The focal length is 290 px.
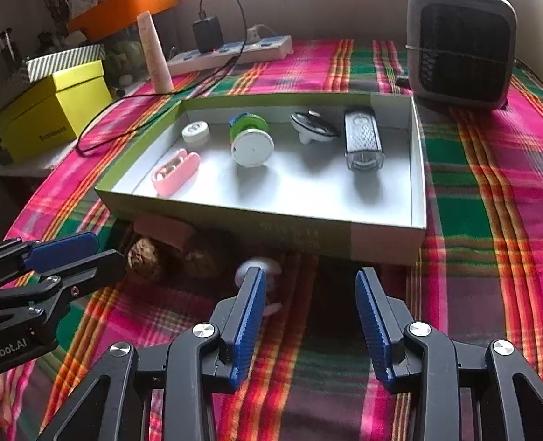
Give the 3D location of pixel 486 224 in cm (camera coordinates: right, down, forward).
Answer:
(14.0, 0.5, 15.0)

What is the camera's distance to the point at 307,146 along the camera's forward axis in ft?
0.775

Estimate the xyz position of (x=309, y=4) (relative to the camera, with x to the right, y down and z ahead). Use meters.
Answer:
(0.065, -0.457, 0.481)

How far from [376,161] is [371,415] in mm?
162

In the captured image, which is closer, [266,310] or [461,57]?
[266,310]

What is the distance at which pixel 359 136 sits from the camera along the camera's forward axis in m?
0.197

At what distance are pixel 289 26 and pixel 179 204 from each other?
0.559 m

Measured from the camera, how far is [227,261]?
0.165m

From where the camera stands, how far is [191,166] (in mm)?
240

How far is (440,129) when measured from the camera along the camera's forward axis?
0.224m

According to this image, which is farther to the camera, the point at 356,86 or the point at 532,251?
the point at 356,86

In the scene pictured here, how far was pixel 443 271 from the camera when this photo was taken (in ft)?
0.460

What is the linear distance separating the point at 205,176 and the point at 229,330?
0.582 ft

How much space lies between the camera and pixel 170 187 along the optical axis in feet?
0.749

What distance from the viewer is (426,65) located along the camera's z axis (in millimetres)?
224

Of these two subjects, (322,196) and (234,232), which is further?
(322,196)

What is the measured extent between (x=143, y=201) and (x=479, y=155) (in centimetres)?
26.6

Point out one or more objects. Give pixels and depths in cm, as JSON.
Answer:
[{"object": "grey grilled heater", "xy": [462, 51], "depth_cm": 19.2}]
